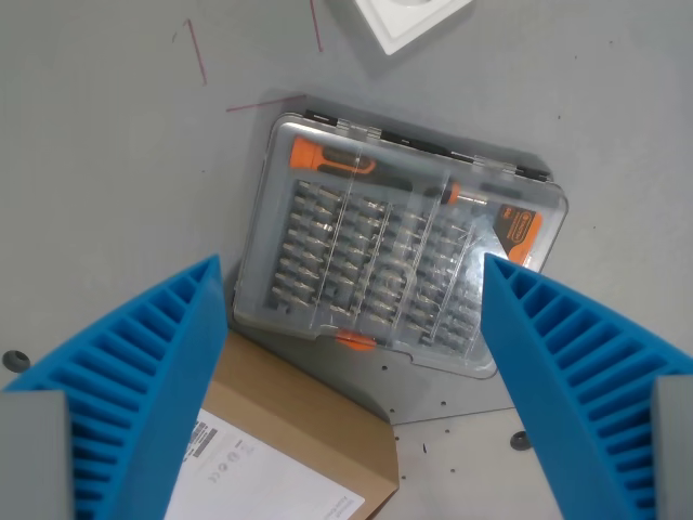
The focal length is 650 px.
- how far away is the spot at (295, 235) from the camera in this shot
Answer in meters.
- Around 0.384 m
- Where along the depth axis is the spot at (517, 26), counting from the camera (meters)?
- Around 0.352 m
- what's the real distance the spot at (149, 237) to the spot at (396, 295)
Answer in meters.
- Around 0.155 m
